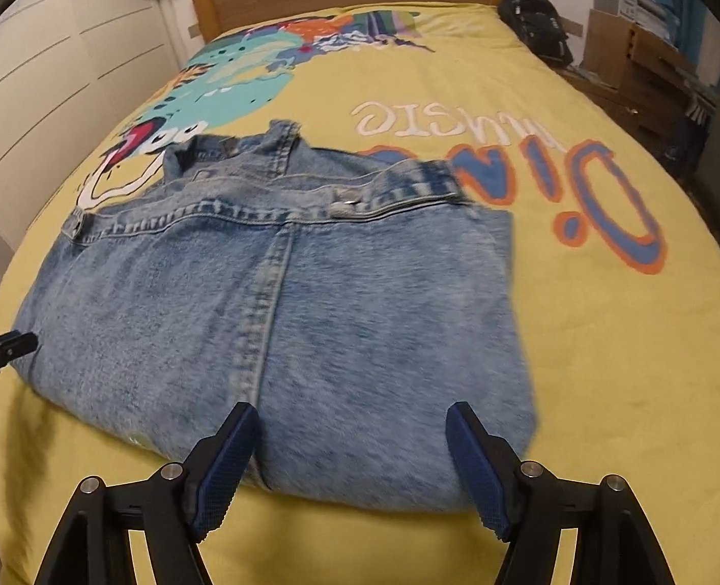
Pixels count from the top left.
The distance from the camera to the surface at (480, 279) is 6.5 inches.
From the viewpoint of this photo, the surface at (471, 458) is 3.3 inches away.
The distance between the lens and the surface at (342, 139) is 12.8 inches.
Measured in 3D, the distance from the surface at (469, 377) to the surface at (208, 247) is 7.3 inches.
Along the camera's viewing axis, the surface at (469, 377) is 5.3 inches out.
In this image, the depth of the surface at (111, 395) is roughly 5.3 inches.
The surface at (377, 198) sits 9.0 inches from the camera.
